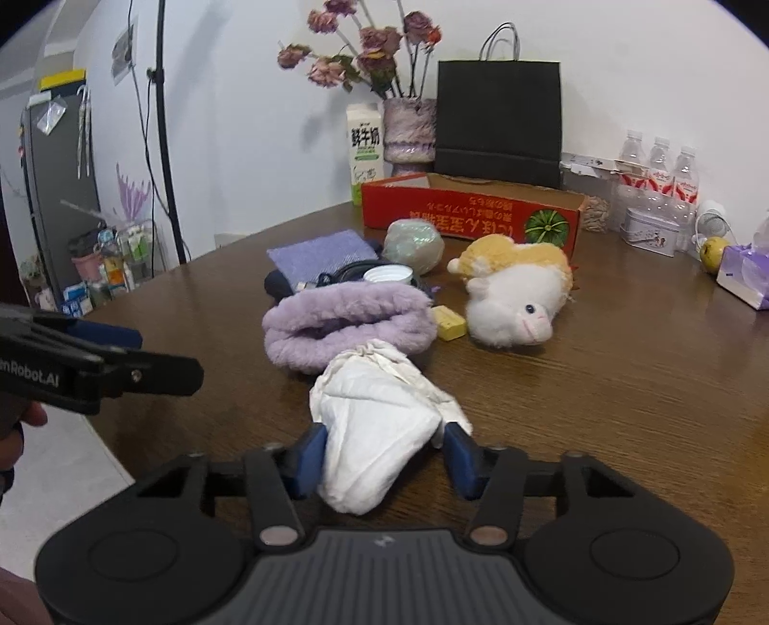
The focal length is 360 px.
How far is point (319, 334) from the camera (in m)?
0.211
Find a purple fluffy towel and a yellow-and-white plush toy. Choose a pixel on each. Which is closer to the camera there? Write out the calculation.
Purple fluffy towel: at (313, 324), depth ≈ 20.4 cm
Yellow-and-white plush toy: at (519, 287), depth ≈ 23.2 cm
Depths: 20.4 < 23.2
Answer: purple fluffy towel
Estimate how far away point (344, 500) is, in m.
0.118
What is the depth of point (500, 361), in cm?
23.7
